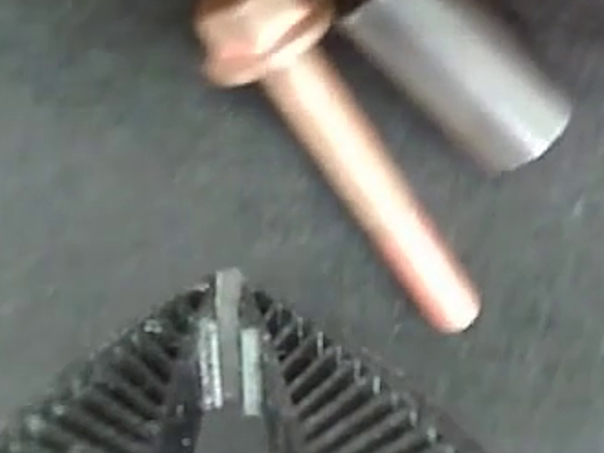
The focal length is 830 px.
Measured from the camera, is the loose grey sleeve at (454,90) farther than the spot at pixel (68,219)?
No.
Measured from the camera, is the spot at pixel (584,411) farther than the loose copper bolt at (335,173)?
Yes.
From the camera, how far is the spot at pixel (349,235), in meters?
0.135 m.
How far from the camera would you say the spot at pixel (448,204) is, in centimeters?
13.0 cm.
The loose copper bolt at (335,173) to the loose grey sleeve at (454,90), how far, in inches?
0.9 in.
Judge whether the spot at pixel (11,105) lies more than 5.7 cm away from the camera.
Yes.
